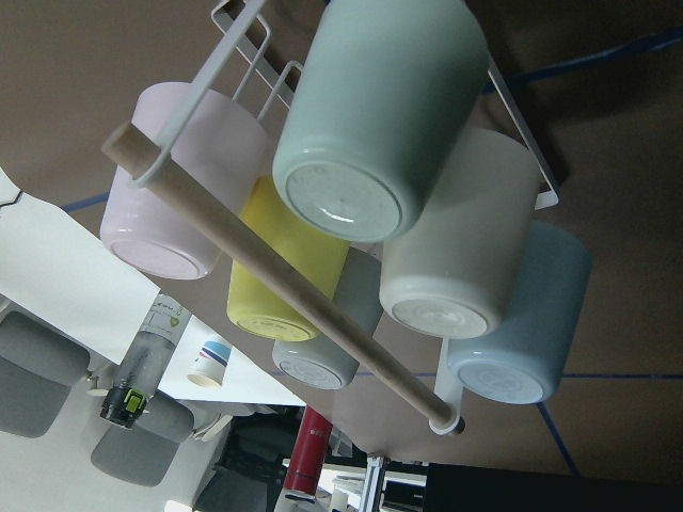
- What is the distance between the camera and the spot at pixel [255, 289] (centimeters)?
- Around 27 centimeters.
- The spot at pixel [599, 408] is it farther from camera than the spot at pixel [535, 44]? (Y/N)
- Y.
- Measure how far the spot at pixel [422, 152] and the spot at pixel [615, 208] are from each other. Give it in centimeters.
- Around 26 centimeters.
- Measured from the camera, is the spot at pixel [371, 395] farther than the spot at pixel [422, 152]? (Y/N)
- Y.
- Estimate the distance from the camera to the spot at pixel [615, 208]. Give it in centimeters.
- Around 36 centimeters.
